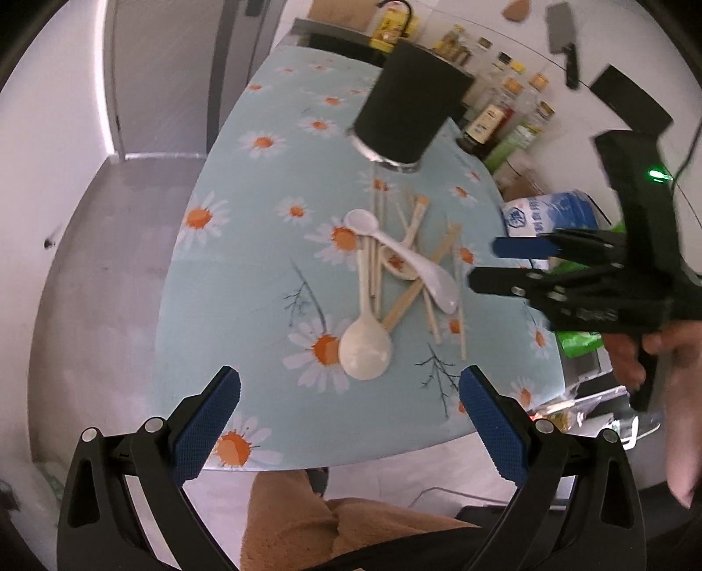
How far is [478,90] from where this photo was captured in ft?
1.493

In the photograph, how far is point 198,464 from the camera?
0.065 m

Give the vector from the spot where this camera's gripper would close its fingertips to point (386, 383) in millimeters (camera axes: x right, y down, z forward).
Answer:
(26, 34, 69)

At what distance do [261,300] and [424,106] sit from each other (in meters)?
0.273

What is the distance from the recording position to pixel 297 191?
0.253 metres

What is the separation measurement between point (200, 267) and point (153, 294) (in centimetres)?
104.7

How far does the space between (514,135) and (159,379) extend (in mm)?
623

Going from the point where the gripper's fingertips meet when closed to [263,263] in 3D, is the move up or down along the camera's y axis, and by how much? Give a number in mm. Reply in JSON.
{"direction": "up", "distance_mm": 59}

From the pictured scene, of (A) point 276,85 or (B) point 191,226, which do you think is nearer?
(B) point 191,226

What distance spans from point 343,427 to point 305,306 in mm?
93

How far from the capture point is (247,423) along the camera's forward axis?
15.2 cm

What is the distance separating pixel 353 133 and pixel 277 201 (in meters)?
0.174

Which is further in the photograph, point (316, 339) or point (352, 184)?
point (352, 184)

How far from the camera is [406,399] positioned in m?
0.200

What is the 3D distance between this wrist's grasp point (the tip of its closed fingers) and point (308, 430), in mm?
73

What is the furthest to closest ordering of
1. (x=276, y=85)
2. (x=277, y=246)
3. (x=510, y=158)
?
(x=510, y=158) → (x=276, y=85) → (x=277, y=246)

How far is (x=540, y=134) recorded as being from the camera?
14.95 inches

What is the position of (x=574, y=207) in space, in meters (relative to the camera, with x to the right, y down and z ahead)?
(0.350, -0.135, 0.305)

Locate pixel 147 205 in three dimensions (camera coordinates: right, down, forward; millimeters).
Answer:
(-1074, -463, 1063)

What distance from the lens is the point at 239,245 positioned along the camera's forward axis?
20.5 centimetres

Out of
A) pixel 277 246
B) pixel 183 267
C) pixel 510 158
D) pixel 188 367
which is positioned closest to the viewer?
pixel 188 367

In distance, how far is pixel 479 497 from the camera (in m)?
1.019

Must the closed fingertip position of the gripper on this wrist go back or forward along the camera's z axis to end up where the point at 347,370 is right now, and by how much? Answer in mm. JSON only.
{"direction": "forward", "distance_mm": 62}

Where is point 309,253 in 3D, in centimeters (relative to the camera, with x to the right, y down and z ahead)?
(-3.6, -3.4, 22.6)

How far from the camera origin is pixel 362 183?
0.964 ft

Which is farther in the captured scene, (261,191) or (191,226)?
(261,191)

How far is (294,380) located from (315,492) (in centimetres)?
91.4
